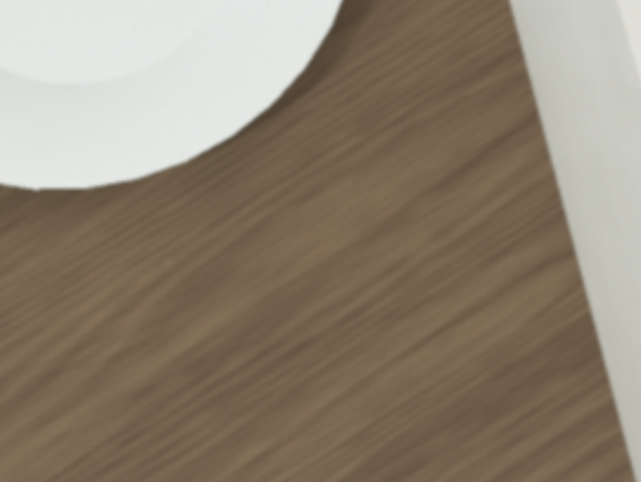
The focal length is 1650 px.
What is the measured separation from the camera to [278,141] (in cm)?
55.5

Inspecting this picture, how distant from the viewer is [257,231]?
54.6cm

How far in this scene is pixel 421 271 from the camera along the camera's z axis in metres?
0.537

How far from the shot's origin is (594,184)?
18.40 inches

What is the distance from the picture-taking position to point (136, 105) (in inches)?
21.73
